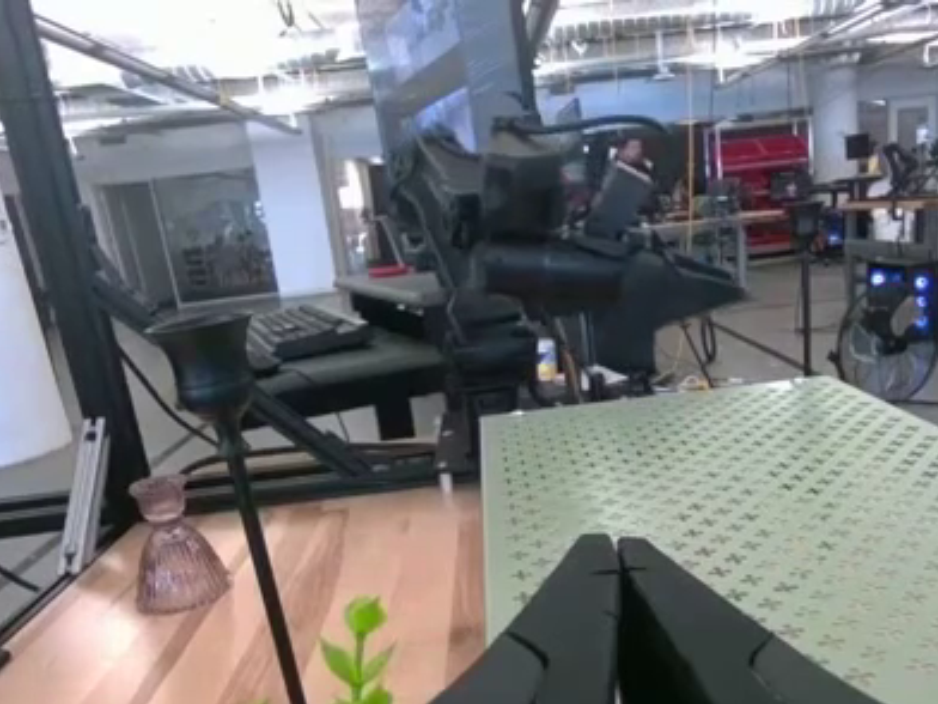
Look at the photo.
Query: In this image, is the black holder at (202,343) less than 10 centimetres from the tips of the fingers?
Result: No
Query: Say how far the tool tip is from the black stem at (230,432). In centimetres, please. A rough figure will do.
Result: 18
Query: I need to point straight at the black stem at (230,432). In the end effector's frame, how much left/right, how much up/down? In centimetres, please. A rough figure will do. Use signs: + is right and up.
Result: -11, -3
